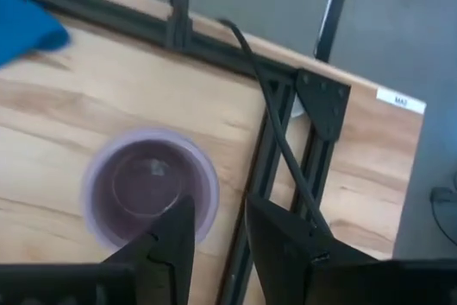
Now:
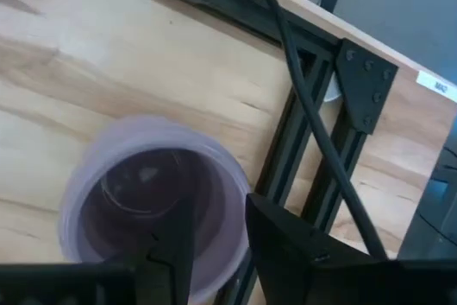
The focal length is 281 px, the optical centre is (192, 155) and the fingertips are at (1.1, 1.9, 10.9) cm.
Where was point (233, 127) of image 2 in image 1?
[219, 144]
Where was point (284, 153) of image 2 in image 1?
[262, 162]
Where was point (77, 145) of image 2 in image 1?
[97, 162]
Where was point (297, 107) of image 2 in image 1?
[268, 124]
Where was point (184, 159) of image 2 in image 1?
[179, 168]
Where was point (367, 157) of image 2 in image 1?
[344, 164]
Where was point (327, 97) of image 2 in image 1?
[293, 113]
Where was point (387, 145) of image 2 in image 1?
[360, 153]
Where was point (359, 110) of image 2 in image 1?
[323, 122]
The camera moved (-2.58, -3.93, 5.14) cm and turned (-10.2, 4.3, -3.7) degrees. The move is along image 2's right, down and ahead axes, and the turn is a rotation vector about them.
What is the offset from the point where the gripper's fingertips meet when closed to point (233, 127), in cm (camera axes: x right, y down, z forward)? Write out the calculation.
Same point in image 1: (219, 144)
Lens distortion: small
Without the rotation = (219, 144) rotated by (10.2, -4.3, 3.7) degrees = (200, 94)
Parallax in x = 200 - 233 = -33 px
Pixels from centre = 200 - 192 = 8 px
Depth = (focal length × move right - pixels from centre × move ahead) / parallax = (281 × (-2.58) - 8 × 5.14) / (-33) = (-724.98 - 41.12) / (-33) = -766.1 / (-33) = 23.2 cm
Right of the camera = (x - centre x) × depth / focal length = (233 - 192) × 23.2 / 281 = 3.4 cm
Down from the camera = (y - centre y) × depth / focal length = (127 - 155) × 23.2 / 281 = -2.3 cm
From the fingertips = (right, down, depth) - fingertips = (3.4, -2.3, 23.2) - (1.1, 1.9, 10.9) = (2.3, -4.2, 12.3) cm
Between the fingers? no
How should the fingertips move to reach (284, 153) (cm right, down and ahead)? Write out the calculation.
Same point in image 1: (262, 162)
Lens distortion: small
Without the rotation = (262, 162) rotated by (10.2, -4.3, 3.7) degrees = (242, 116)
Parallax in x = 242 - 284 = -42 px
Pixels from centre = 242 - 192 = 50 px
Depth = (focal length × move right - pixels from centre × move ahead) / parallax = (281 × (-2.58) - 50 × 5.14) / (-42) = (-724.98 - 257) / (-42) = -981.98 / (-42) = 23.4 cm
Right of the camera = (x - centre x) × depth / focal length = (284 - 192) × 23.4 / 281 = 7.7 cm
Down from the camera = (y - centre y) × depth / focal length = (153 - 155) × 23.4 / 281 = -0.2 cm
From the fingertips = (right, down, depth) - fingertips = (7.7, -0.2, 23.4) - (1.1, 1.9, 10.9) = (6.6, -2.1, 12.5) cm
Between the fingers? no
